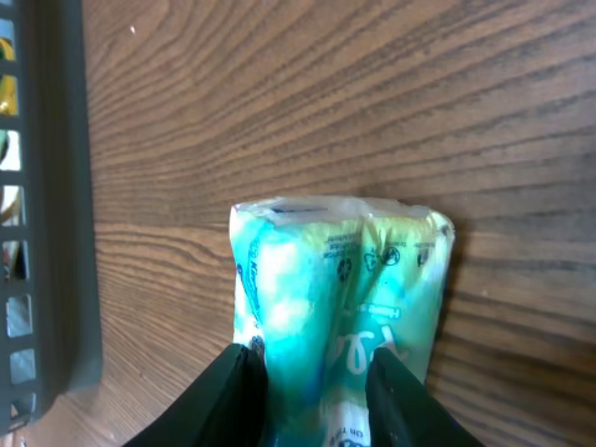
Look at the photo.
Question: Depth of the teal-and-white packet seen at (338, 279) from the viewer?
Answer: 0.082 m

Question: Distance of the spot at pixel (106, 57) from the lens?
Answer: 0.281 m

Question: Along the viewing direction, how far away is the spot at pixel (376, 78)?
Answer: 0.121 m

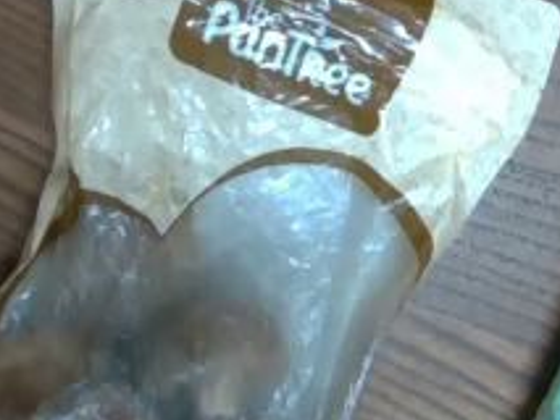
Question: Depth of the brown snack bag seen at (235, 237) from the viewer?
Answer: 0.246 m

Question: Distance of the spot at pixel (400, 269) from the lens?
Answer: 0.260 m

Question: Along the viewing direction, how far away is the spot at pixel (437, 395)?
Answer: 0.279 m

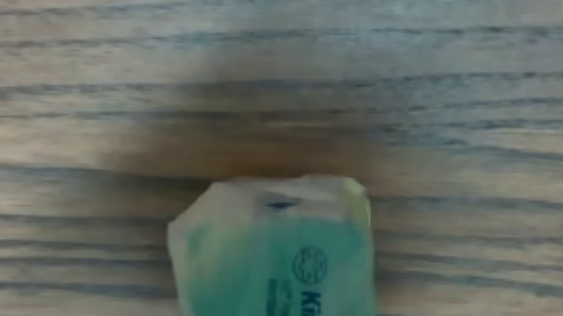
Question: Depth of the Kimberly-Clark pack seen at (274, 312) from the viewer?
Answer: 0.083 m

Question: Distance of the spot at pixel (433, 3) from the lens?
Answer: 0.124 m

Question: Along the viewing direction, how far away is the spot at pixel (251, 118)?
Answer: 0.126 m

